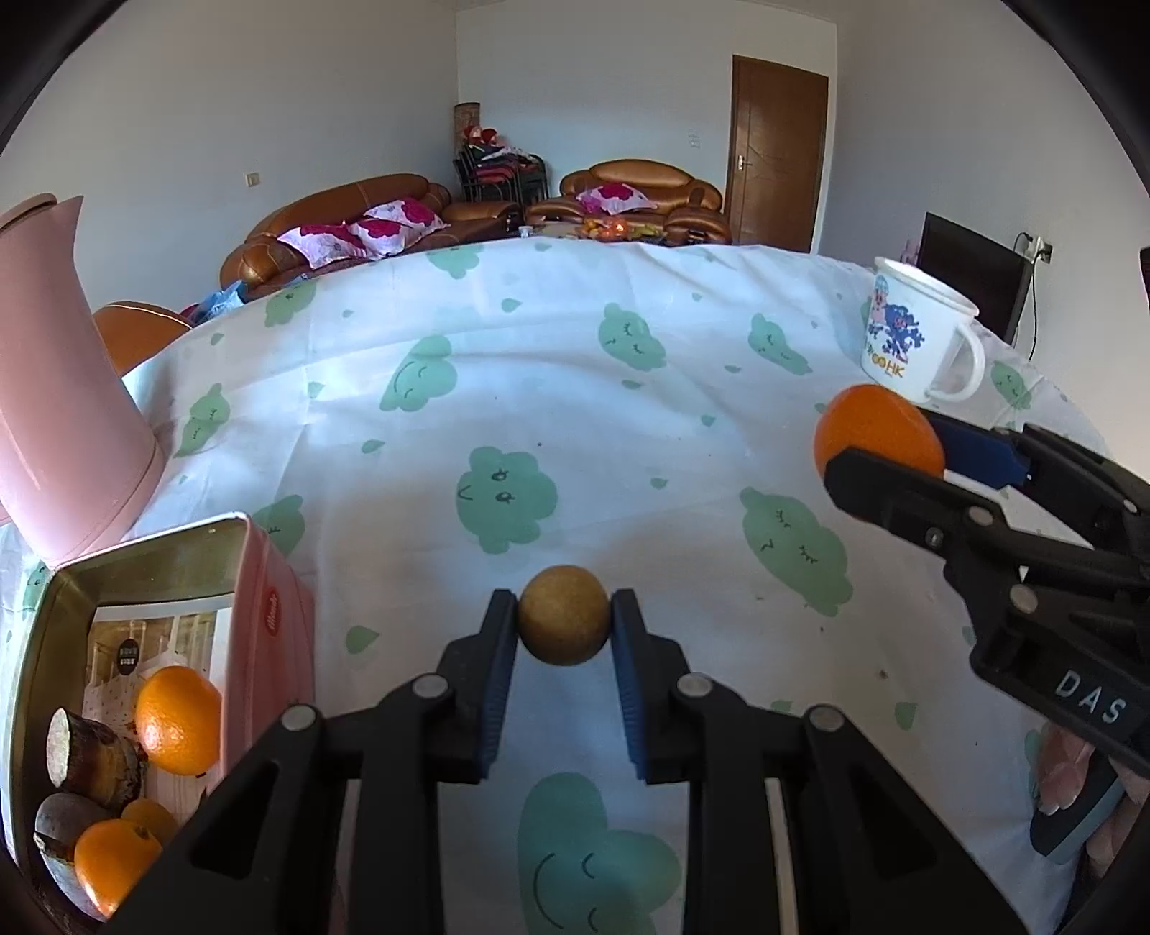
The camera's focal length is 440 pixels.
the depth at the orange at (868, 417) in mm? Answer in JSON.
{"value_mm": 104}
Looking at the picture, what's the actual width of the small round brown fruit at (565, 611) in mm? Answer in JSON.
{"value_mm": 23}
Depth estimate for the small round brown fruit at (565, 611), please. I need it in mm. Answer in JSON.
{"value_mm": 105}
